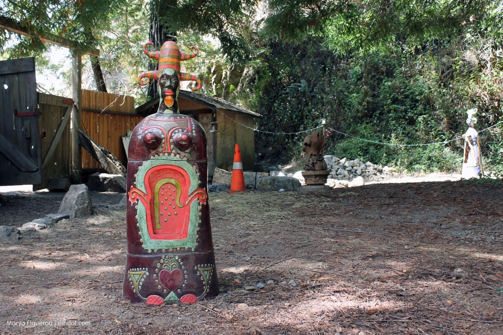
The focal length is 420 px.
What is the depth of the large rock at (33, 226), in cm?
488.7
